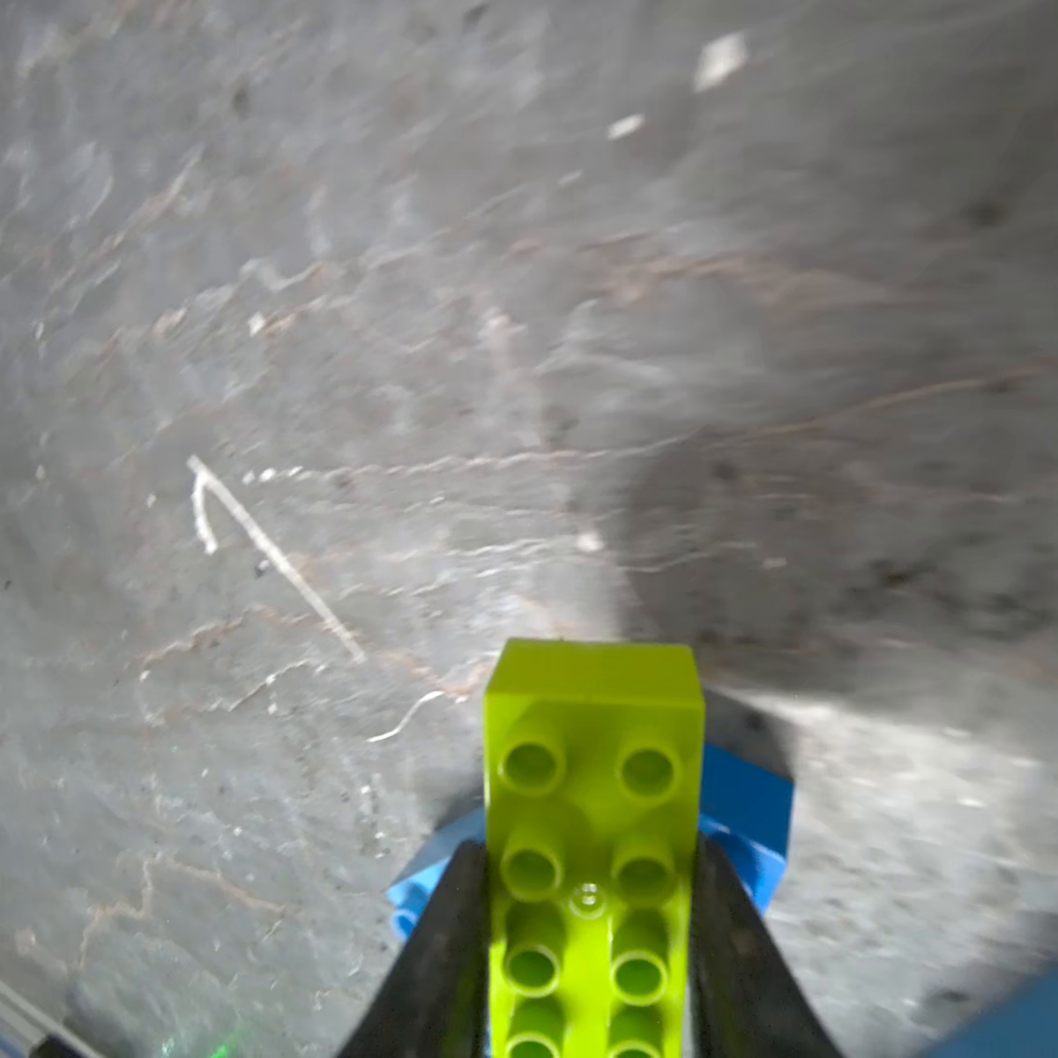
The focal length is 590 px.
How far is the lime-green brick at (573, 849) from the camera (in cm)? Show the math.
Real span ~ 3.0 cm
Opposite edges: (488, 849), (695, 849)
Span in the image = 695 - 488 = 207 px
Depth = focal length * real span / span in the image = 590 * 3.0 / 207 = 8.6 cm
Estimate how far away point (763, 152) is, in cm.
9.2
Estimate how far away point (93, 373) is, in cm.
16.7
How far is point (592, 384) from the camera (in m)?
0.113
